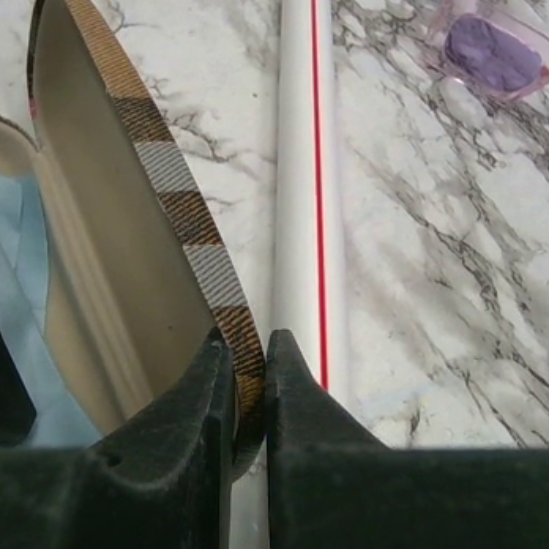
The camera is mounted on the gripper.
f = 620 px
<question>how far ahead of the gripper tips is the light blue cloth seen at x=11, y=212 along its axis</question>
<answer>About 6.4 centimetres.</answer>
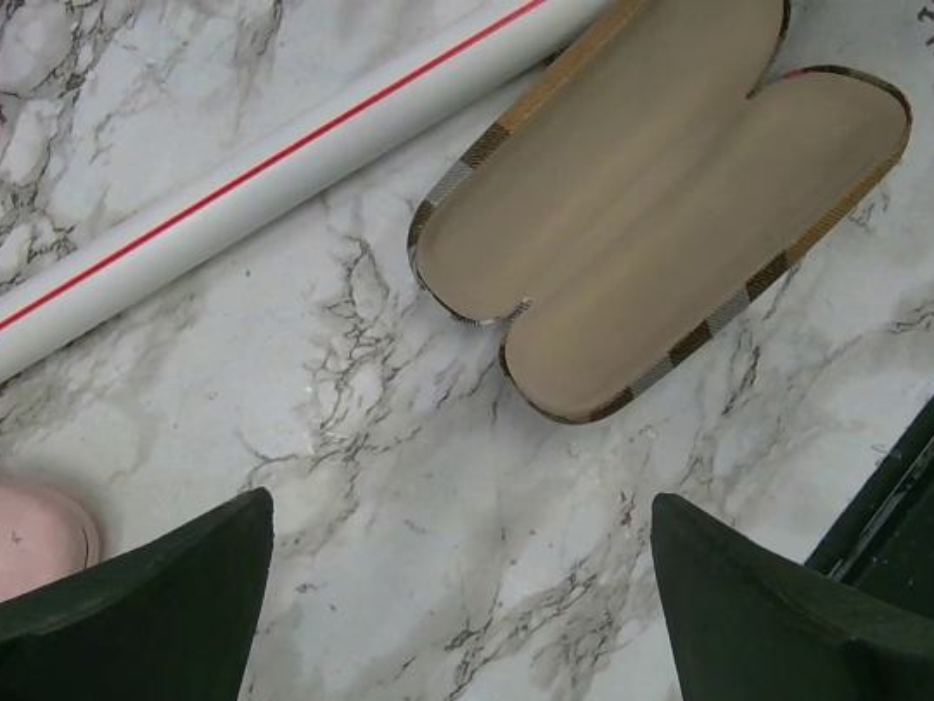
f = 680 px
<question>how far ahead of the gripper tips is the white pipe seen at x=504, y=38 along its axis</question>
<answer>About 16.4 centimetres.</answer>
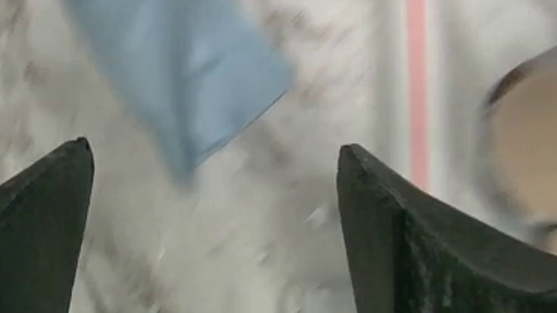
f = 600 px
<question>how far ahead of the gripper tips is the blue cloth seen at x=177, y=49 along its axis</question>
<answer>About 9.8 centimetres.</answer>
